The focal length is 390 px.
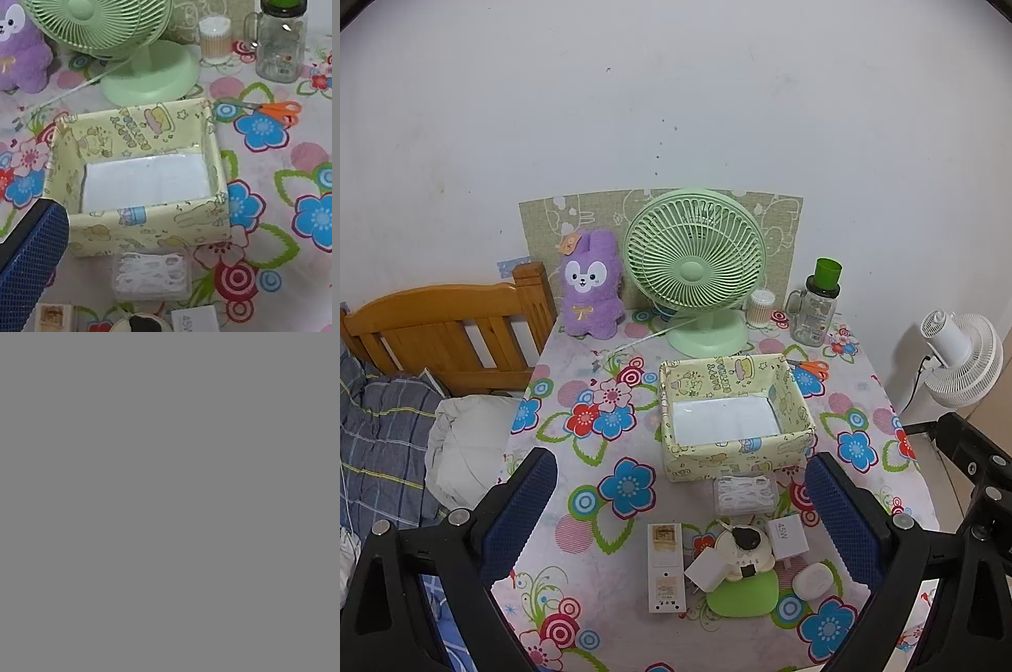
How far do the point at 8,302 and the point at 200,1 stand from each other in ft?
2.19

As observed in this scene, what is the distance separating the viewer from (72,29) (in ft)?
1.57

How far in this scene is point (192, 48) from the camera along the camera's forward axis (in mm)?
708

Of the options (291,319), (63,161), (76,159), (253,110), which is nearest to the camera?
(291,319)

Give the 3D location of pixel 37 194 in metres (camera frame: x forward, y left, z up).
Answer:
(0.548, 0.187, -0.045)

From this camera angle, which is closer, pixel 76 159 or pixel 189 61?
pixel 76 159

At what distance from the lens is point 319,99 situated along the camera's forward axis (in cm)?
57.7

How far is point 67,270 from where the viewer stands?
0.47m

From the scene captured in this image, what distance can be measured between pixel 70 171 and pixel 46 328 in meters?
0.20

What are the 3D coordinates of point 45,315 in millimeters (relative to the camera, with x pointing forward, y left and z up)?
(411, 140, -174)

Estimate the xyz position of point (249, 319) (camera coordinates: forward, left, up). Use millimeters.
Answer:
(396, -83, -169)

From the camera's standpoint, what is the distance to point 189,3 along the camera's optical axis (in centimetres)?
66.3

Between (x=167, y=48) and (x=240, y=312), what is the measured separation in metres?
0.47

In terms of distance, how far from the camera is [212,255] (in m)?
0.45

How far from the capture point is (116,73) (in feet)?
2.16

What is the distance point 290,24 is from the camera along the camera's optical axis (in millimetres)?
525

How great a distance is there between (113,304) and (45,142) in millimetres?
295

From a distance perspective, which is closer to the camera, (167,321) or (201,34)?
(167,321)

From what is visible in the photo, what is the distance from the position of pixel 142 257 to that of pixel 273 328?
16.6 centimetres

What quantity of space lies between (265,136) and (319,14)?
30.6 cm

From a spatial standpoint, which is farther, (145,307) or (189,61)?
(189,61)

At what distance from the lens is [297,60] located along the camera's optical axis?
573 millimetres

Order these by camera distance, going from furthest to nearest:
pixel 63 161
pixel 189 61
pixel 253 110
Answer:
pixel 189 61
pixel 253 110
pixel 63 161
